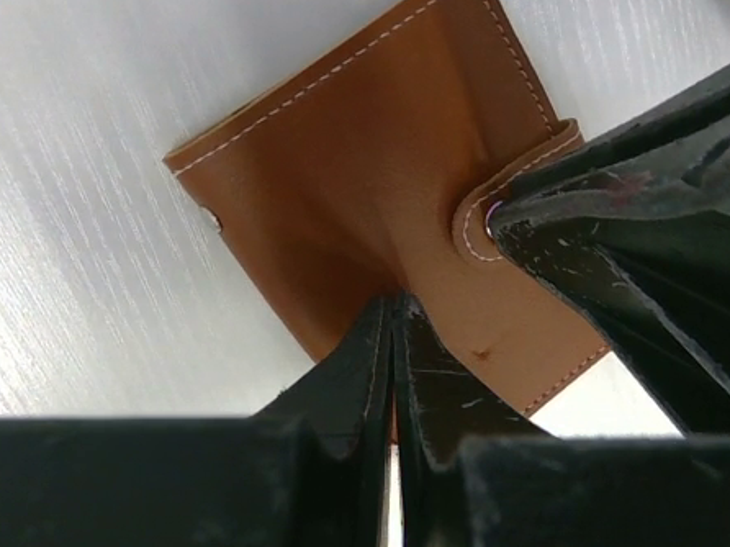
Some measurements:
d(the card holder at (349,146), the point at (424,331)) (centimetres): 5
line length the point at (283,177) to the point at (117,208) (centimetres): 4
range to the card holder at (349,146) (centimetres): 14
